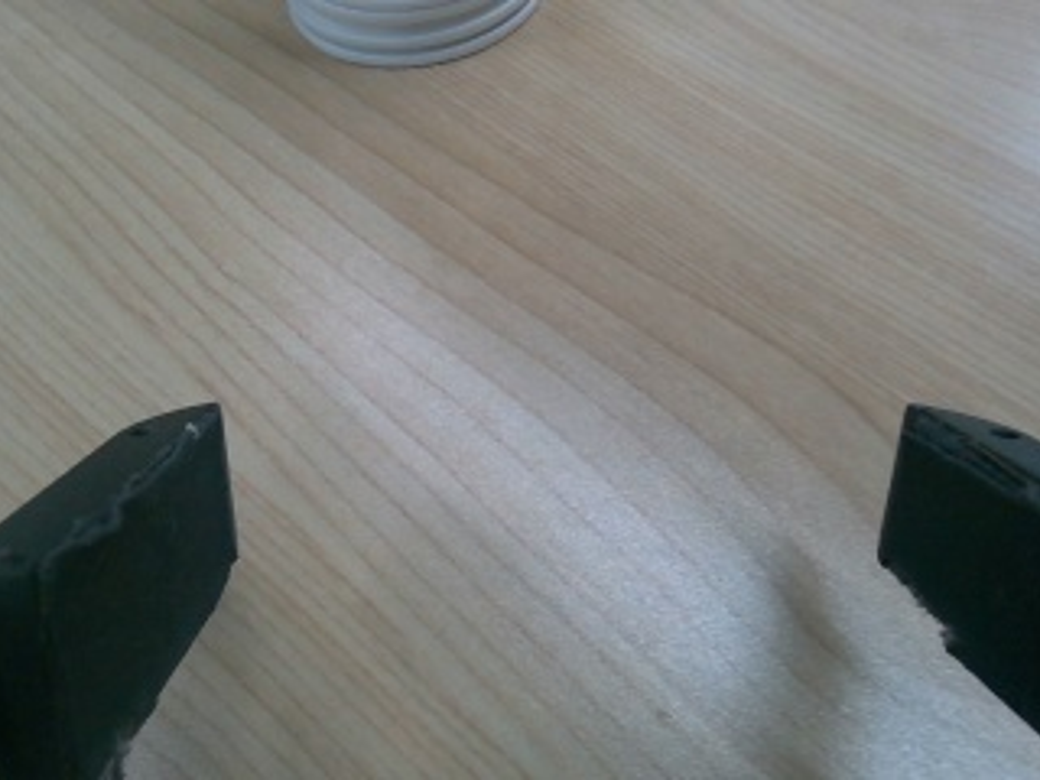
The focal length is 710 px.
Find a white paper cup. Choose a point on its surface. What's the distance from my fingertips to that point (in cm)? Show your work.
Where the fingertips would meet: at (548, 430), depth: about 11.2 cm
White paper cup: at (385, 34), depth: about 17.6 cm
Ahead = object depth - fingertip depth = 17.6 - 11.2 = 6.4 cm
Right of the fingertips: about -3.6 cm
Down from the fingertips: about -9.5 cm
Total distance = sqrt(ahead^2 + right^2 + down^2) = sqrt(6.4^2 + (-3.6)^2 + (-9.5)^2) = 12.0 cm
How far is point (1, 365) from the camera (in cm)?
14.5
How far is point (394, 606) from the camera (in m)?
0.116
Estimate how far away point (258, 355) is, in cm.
14.2
